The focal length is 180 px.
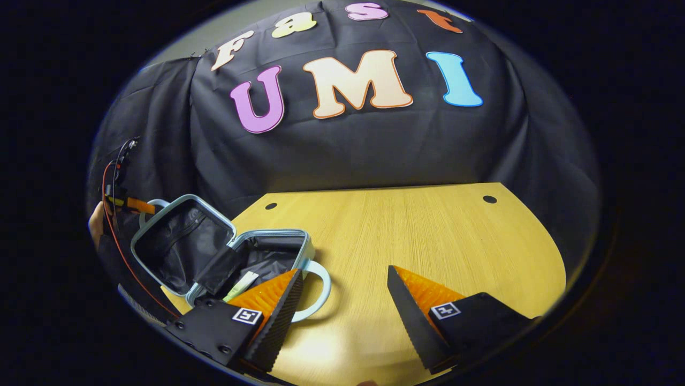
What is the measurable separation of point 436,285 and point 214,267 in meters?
0.457

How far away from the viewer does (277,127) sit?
0.604 m

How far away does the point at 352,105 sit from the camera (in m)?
0.529

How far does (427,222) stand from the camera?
0.448 meters

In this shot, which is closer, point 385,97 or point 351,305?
point 351,305

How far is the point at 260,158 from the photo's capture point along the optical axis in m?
0.689

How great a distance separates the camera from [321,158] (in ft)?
2.142

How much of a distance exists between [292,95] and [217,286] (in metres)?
0.745

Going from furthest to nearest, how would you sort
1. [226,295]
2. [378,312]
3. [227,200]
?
1. [227,200]
2. [226,295]
3. [378,312]

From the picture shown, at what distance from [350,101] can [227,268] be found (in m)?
0.707

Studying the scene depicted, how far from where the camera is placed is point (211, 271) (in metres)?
0.289

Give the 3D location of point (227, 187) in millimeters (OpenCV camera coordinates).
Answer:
(-643, -63, 796)

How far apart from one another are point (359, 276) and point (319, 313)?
0.124 m

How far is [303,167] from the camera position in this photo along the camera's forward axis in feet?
2.256

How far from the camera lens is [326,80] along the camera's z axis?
0.490 m

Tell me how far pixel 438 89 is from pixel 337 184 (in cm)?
60.6

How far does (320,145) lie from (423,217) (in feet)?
1.539

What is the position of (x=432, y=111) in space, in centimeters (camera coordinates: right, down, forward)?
(32.7, -35.7, 48.4)

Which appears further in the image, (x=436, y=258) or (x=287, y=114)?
(x=287, y=114)

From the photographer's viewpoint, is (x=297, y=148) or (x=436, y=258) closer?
(x=436, y=258)

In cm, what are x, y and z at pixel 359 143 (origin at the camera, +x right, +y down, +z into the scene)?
(6.3, -22.6, 60.0)

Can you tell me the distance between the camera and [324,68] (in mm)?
466

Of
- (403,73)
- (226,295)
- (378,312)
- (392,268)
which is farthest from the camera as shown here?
(403,73)
